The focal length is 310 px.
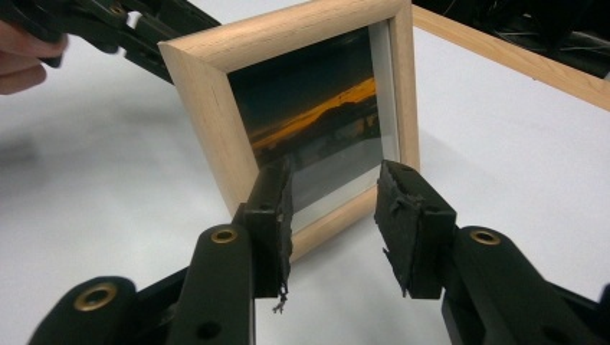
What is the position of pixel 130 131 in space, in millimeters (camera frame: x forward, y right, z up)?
(254, -142, 33)

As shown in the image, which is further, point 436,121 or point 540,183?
point 436,121

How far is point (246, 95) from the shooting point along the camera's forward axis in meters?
0.128

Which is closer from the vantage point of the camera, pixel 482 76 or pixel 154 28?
pixel 154 28

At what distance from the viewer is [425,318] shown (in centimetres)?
16.1

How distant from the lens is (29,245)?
0.187m

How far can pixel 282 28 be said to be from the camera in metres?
0.119

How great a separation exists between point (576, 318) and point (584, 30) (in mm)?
2126

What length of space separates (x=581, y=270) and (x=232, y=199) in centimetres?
20.0

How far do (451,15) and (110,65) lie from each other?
4.662 ft

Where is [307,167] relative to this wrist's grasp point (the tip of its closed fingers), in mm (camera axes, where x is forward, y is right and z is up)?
(46, -7, 9)

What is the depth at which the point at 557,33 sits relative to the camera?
135.9 centimetres

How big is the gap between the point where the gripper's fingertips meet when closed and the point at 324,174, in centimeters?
5.3

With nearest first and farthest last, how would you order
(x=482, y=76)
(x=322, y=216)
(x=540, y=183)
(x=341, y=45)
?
(x=341, y=45) → (x=322, y=216) → (x=540, y=183) → (x=482, y=76)

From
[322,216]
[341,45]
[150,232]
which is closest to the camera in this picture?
[341,45]

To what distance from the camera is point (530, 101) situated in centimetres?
28.2

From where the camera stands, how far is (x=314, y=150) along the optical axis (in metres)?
0.158

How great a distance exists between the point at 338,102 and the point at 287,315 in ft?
0.369

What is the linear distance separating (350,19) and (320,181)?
78 mm

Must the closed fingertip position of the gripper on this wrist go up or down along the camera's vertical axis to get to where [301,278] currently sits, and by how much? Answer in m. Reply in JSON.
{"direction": "down", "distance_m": 0.053}

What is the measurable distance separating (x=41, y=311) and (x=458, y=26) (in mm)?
512

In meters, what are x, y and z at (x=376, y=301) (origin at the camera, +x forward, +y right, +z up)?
(0.167, 0.038, -0.069)

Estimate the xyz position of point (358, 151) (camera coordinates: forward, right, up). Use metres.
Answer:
(0.172, 0.030, 0.011)

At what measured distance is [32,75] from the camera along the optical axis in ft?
0.607

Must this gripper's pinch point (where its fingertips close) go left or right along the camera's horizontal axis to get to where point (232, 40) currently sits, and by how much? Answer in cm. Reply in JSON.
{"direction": "left", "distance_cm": 3.1}

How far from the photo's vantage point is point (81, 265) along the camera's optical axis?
7.07 inches

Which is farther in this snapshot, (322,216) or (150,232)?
(150,232)
